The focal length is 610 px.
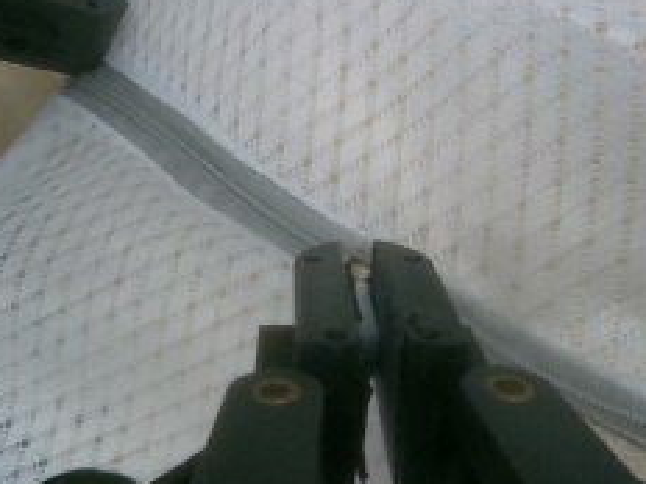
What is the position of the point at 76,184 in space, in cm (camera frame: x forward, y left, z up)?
(15.7, 6.5, 1.5)

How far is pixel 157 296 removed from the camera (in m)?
0.144

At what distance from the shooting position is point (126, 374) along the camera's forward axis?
0.140 metres

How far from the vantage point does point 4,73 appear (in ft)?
0.619

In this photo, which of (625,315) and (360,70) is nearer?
(625,315)

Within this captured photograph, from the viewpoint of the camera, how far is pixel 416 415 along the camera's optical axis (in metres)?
0.073

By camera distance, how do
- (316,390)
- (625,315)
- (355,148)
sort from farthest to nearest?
(355,148) → (625,315) → (316,390)

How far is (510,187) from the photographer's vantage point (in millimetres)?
127

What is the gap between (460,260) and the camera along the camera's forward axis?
12.9cm

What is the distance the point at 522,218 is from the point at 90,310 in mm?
101

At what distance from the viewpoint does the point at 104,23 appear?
155 millimetres

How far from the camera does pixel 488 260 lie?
0.417 ft

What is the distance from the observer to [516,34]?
132 mm

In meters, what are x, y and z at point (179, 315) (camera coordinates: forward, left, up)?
(0.143, 0.034, -0.018)

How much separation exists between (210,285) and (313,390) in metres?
0.082

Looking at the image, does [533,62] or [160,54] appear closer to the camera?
[533,62]

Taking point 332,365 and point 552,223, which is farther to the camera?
point 552,223

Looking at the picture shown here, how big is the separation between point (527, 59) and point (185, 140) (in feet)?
0.278

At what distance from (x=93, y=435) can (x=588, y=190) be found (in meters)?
0.120

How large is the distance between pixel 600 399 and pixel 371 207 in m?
0.060

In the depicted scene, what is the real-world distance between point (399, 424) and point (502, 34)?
9.4 centimetres

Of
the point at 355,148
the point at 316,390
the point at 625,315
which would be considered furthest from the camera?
the point at 355,148

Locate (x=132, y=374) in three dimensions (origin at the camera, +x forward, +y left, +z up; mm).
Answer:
(140, 45, -31)
